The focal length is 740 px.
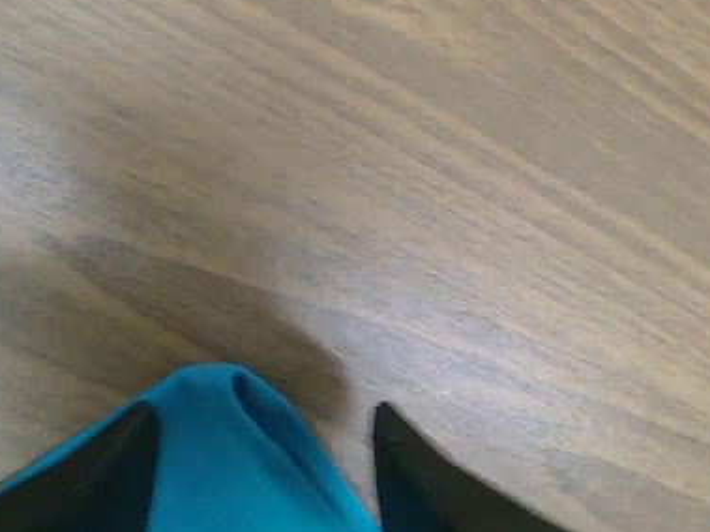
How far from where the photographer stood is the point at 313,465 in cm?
15.7

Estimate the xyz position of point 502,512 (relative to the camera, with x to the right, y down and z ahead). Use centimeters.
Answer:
(1.8, 3.0, 8.9)

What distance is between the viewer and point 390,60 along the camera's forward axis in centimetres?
15.2

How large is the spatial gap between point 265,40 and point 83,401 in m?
0.081

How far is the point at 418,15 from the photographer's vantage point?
0.153m

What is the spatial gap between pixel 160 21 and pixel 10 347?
69mm

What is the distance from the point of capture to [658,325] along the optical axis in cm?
17.8

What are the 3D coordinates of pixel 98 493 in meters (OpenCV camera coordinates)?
(-0.036, 0.031, 0.097)

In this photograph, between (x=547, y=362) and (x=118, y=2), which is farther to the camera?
(x=547, y=362)

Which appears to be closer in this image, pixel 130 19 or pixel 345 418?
pixel 130 19

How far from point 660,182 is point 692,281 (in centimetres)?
2.5

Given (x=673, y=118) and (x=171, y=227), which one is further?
(x=673, y=118)

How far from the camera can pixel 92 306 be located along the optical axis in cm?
14.2

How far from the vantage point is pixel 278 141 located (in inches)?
5.83

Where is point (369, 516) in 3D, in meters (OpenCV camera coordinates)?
(0.003, 0.057, 0.164)

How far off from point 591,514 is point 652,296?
55mm

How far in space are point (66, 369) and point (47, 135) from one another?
46 mm

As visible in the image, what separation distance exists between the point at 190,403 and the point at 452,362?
0.192ft

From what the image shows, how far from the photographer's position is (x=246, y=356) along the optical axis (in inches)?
5.98

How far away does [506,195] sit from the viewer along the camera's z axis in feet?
0.534

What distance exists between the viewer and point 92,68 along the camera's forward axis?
13.7cm
